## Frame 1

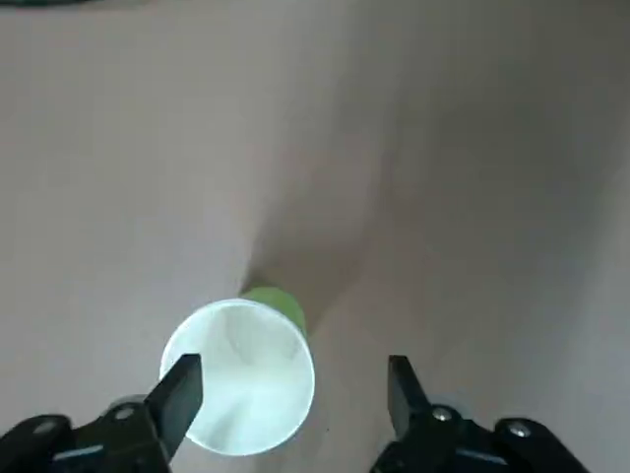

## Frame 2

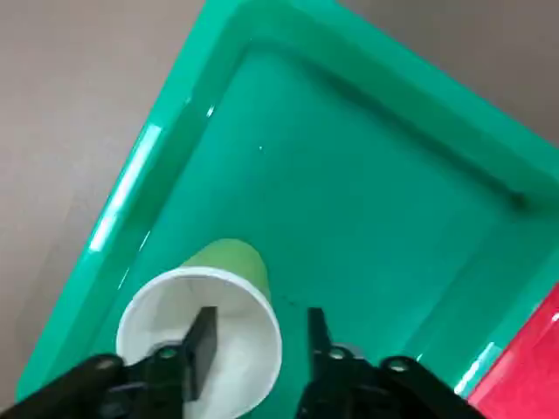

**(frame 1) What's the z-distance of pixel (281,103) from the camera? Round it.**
around 25 cm

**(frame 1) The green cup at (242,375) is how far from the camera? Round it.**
around 22 cm

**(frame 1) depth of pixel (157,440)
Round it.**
around 8 cm

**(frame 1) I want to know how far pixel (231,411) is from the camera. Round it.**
around 19 cm

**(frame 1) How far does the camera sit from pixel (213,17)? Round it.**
around 25 cm

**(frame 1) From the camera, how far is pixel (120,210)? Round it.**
around 26 cm

